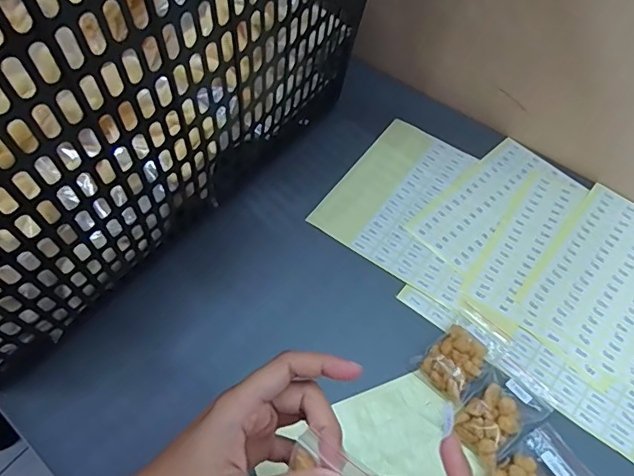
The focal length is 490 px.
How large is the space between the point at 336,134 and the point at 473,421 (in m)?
0.311

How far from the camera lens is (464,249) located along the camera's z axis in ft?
1.469

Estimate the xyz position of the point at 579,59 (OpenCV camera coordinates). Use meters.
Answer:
(0.252, -0.171, 0.468)

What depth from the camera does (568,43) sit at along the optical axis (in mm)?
462

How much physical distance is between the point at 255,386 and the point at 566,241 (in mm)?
336

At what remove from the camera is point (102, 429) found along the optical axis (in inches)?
14.72

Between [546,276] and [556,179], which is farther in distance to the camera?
[556,179]

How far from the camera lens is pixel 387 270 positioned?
44.1 centimetres

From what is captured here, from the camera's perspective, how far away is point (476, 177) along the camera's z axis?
48.9cm

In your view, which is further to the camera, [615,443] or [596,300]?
[596,300]

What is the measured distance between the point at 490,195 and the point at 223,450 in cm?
35.5

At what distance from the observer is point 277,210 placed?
471 mm

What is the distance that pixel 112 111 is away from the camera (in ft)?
0.852

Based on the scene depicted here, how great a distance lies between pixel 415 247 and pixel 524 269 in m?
0.097

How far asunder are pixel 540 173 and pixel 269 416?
14.87 inches

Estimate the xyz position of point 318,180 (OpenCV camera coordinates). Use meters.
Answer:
(0.002, -0.058, 0.490)

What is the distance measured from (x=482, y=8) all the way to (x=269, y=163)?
0.252 meters

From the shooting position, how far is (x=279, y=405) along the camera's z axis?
0.257 metres

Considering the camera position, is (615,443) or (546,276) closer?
(615,443)

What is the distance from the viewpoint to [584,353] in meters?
0.394

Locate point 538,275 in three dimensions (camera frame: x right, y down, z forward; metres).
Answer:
(0.195, 0.033, 0.430)

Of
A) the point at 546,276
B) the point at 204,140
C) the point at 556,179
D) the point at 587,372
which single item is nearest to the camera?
the point at 204,140

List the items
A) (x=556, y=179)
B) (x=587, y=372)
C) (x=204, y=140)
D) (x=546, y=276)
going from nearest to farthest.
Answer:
(x=204, y=140) → (x=587, y=372) → (x=546, y=276) → (x=556, y=179)
